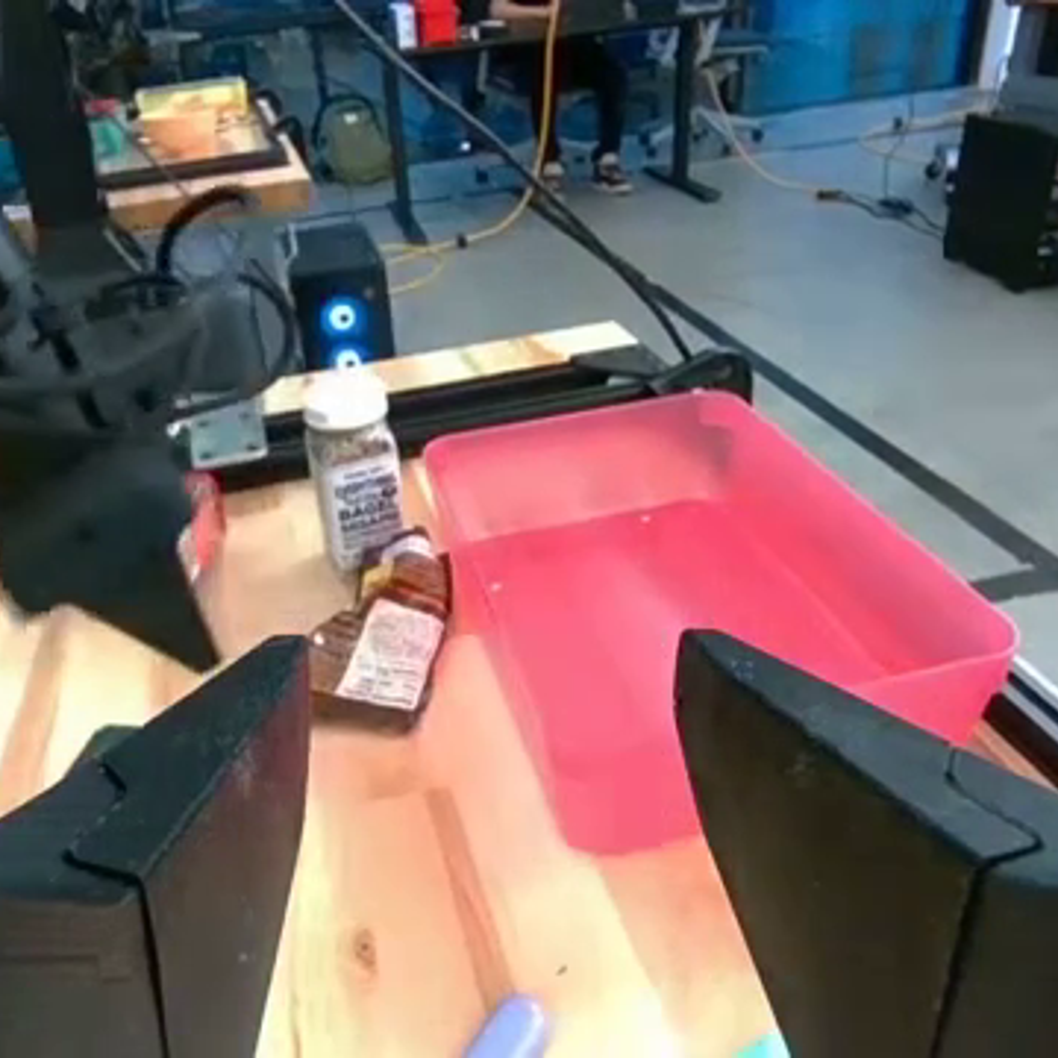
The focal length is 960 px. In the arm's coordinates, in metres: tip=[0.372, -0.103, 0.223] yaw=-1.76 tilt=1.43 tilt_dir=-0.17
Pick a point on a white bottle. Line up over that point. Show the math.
White bottle: at (348, 465)
Where the gripper would land: below the picture
Gap right in the picture ≈ -0.075 m
Gap up in the picture ≈ 0.385 m
Picture right, in the arm's axes = (cos(yaw), sin(yaw)) = (cos(-1.76), sin(-1.76)) = (-0.188, -0.982)
Picture up, in the arm's axes = (-sin(yaw), cos(yaw)) = (0.982, -0.188)
Move = gap right × picture right + gap up × picture up = -0.075 × (-0.188, -0.982) + 0.385 × (0.982, -0.188) = (0.392, 0.001) m
Goal = tip + move = (0.372, -0.103) + (0.392, 0.001) = (0.764, -0.102) m
Distance to move = √(0.392² + 0.001²) = 0.392 m
Already lined up (within 0.02 m)? 0.392 ≥ 0.02, so no
